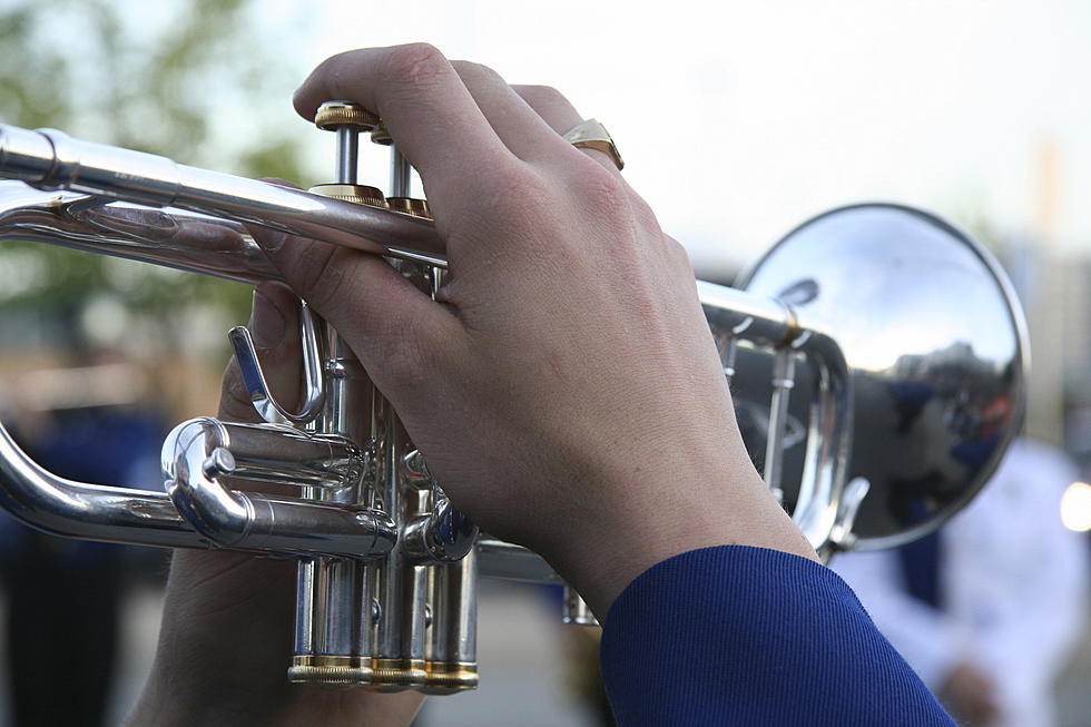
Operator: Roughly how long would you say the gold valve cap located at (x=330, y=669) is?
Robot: 2.3 centimetres.
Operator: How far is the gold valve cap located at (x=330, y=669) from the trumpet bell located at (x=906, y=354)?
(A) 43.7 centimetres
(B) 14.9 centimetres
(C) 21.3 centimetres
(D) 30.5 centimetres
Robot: (D) 30.5 centimetres
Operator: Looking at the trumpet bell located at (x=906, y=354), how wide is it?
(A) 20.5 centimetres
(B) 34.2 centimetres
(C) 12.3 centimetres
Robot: (C) 12.3 centimetres
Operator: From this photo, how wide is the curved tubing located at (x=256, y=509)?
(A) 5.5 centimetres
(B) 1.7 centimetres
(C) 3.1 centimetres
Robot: (C) 3.1 centimetres
